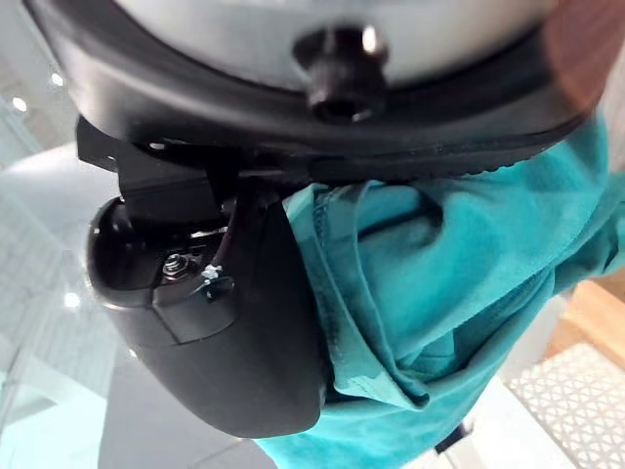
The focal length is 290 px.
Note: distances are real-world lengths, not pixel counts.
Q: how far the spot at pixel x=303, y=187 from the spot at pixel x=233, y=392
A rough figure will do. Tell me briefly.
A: ~5 cm
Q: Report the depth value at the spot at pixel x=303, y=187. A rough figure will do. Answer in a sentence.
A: It's about 8 cm away.
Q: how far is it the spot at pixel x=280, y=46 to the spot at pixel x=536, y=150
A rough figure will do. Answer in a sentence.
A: The distance is about 6 cm.
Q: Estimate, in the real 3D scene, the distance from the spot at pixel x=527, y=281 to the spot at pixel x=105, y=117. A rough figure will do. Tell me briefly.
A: Roughly 14 cm.
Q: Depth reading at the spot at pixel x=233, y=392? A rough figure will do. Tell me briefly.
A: Roughly 7 cm from the viewpoint.
